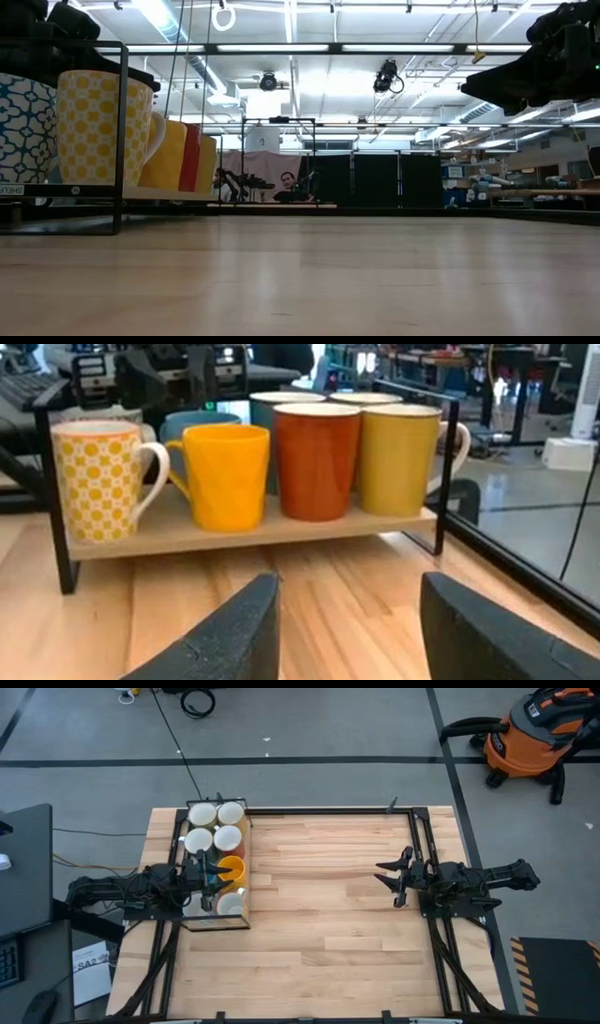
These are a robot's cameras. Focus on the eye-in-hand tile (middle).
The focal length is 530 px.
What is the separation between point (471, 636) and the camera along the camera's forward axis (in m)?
0.08

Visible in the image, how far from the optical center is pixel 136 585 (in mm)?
525

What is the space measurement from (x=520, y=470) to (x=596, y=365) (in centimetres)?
111.1

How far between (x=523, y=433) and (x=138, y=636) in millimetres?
5119

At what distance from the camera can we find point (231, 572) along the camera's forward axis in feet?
1.83

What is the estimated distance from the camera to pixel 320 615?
1.582ft

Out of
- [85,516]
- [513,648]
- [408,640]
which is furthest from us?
[85,516]

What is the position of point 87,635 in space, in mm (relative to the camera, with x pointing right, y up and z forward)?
(-175, -102, 440)

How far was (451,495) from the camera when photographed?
0.74 m

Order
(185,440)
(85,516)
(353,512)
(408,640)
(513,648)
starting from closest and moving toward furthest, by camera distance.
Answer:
(513,648), (408,640), (85,516), (185,440), (353,512)

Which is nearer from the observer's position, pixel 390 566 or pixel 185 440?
pixel 185 440

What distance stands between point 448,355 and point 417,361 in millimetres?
280

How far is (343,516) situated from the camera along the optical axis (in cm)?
59.4

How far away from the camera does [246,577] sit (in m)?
0.55

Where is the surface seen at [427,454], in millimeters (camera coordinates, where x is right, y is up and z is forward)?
(140, 63, 577)

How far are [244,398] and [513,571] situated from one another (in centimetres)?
35.6

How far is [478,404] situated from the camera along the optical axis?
16.905ft

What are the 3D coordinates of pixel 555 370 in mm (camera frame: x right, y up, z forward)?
(2383, 1319, 4838)

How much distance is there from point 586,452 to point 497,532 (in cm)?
196.1

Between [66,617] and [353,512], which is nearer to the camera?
[66,617]

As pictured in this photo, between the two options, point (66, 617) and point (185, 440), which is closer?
point (66, 617)

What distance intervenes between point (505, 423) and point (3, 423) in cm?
488.4

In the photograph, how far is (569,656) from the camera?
6.9 cm
